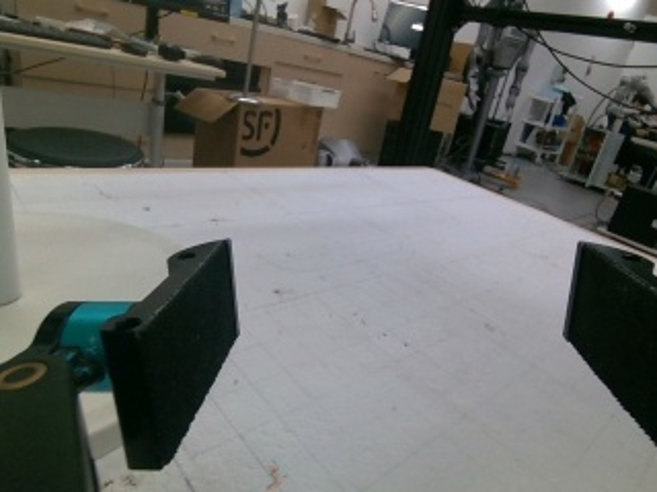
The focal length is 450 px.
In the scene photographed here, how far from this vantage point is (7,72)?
2021 mm

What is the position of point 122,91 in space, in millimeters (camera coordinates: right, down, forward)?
(-963, -728, 2153)

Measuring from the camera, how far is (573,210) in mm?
3317

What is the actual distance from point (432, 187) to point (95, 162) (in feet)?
2.853

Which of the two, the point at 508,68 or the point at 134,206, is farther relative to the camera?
the point at 508,68

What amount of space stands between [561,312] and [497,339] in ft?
0.302

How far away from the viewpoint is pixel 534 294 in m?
0.366

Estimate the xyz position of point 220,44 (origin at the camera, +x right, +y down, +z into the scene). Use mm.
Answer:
(-597, -1129, 2527)

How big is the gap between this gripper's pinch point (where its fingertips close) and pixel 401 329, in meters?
0.175

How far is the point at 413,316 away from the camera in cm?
29.6

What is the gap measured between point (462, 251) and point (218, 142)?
1.603 m

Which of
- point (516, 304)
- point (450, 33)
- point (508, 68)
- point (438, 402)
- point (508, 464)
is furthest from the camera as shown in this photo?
point (508, 68)

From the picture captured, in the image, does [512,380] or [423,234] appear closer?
[512,380]

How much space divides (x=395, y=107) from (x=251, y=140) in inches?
70.91

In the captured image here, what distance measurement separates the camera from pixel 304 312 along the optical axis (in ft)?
0.910

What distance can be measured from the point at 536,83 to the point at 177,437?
18.887 ft

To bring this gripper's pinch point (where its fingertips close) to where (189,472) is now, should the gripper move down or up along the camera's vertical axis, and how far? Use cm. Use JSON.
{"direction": "down", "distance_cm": 7.5}

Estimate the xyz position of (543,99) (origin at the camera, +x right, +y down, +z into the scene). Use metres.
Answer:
(2.404, -1.645, 4.816)

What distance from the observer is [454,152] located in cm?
360.5

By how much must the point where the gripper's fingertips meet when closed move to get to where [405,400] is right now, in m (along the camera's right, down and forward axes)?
(0.021, 0.070, 0.108)

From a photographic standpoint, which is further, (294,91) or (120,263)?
(294,91)

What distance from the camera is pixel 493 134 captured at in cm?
362.7

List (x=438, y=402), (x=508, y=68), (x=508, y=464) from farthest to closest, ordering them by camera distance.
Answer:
(x=508, y=68) → (x=438, y=402) → (x=508, y=464)

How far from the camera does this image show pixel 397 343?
26.4 cm

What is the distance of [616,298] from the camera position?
8.3cm

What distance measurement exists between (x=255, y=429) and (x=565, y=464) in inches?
5.63

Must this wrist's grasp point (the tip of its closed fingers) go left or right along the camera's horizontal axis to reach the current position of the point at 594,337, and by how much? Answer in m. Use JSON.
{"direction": "right", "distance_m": 0.039}
